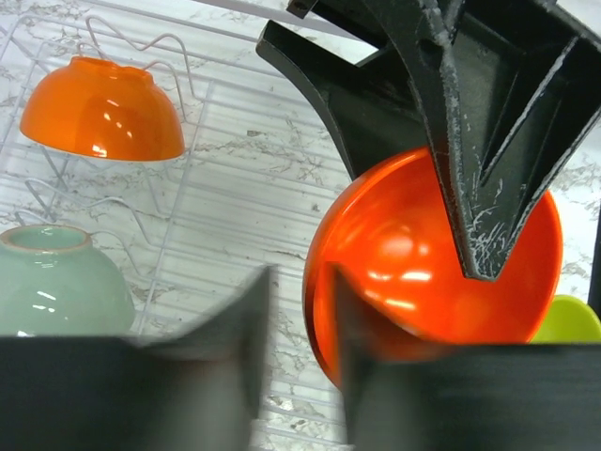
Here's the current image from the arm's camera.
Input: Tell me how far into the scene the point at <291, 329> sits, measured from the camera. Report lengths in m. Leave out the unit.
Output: 0.349
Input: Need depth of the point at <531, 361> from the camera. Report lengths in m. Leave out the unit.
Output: 0.033
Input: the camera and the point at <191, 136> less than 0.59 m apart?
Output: yes
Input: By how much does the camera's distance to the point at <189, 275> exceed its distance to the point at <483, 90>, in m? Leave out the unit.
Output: 0.234
